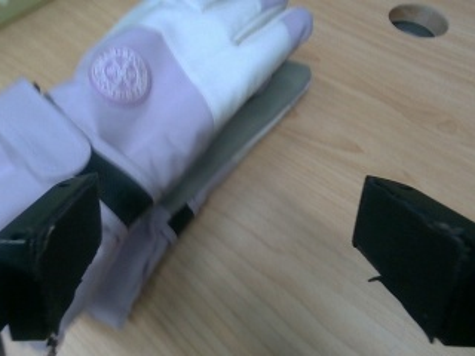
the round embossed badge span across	2.9 cm
